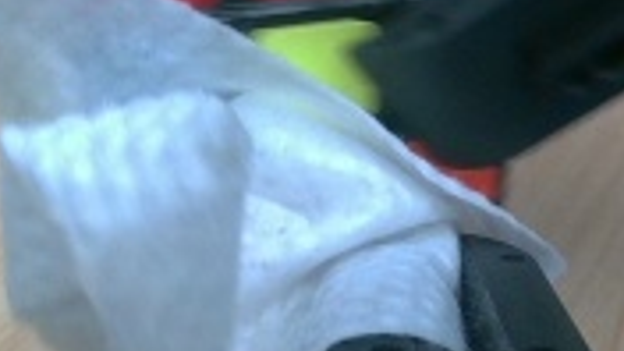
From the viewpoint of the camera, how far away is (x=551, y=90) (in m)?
0.09

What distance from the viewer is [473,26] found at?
8.6cm

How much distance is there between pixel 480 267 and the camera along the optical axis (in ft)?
0.29

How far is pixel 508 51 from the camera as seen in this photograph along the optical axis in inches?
3.48

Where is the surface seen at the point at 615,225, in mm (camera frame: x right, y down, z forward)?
(92, 15, 229)

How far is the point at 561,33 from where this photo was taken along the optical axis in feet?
0.29

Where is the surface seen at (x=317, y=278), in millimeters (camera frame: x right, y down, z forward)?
(1, 12, 88)

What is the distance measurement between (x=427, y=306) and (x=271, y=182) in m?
0.02

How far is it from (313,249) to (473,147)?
1.01 inches

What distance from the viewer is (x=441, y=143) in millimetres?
99

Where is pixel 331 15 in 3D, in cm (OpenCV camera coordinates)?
(0.2, -1.8, 9.4)

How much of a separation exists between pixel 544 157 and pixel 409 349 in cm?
18.8

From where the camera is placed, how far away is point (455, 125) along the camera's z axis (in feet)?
0.31

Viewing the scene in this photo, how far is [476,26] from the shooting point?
8.6 cm

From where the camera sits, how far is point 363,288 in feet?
0.28
